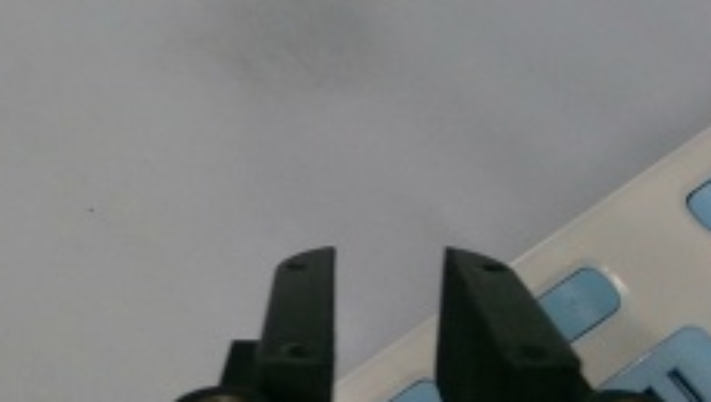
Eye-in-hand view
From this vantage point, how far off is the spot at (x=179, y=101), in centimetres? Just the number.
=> 21.3
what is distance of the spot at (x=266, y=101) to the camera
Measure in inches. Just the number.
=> 8.2
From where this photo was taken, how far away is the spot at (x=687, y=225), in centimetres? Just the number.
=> 14.7
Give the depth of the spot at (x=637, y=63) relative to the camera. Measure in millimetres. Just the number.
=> 195
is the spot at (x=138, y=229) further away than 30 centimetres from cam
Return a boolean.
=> false
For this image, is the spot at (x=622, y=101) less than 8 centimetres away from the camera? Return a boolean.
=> false
